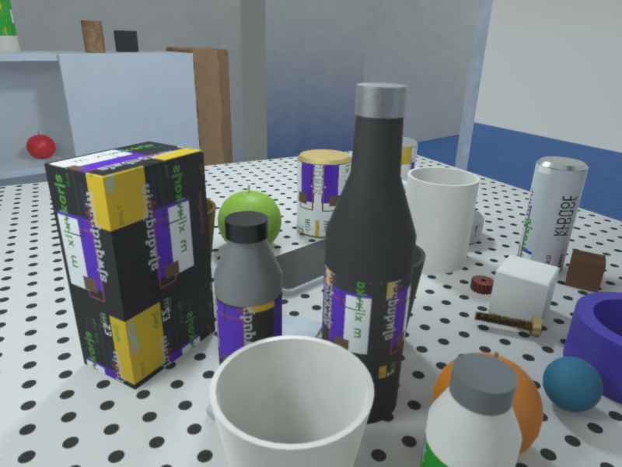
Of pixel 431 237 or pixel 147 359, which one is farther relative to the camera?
pixel 431 237

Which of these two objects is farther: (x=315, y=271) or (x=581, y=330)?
(x=315, y=271)

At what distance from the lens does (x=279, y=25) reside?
8.248 ft

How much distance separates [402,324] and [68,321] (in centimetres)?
32.3

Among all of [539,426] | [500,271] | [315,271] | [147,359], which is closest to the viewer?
[539,426]

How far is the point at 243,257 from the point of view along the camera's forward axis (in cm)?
31.7

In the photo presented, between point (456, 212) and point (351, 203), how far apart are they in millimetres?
280

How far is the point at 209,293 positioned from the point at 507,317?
28.2cm

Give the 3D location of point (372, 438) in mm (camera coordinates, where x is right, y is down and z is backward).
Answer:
(43, 142, -324)

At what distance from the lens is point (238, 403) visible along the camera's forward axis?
0.909 ft

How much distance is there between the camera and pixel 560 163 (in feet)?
1.701

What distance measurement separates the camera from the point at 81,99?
129.2 cm

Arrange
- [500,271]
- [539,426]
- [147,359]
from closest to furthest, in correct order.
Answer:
[539,426] → [147,359] → [500,271]

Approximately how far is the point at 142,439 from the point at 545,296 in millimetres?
366

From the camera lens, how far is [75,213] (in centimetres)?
32.4

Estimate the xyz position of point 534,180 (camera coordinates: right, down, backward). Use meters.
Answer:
(0.259, -0.062, -0.539)

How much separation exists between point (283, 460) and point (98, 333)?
21.2cm

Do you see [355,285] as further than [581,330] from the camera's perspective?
No

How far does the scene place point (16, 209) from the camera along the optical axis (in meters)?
0.723

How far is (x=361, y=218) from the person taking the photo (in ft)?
0.928

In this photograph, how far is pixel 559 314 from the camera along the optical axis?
47.8cm

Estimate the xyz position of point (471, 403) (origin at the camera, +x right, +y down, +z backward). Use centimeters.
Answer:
(7.5, 7.9, -21.8)

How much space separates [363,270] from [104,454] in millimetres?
209
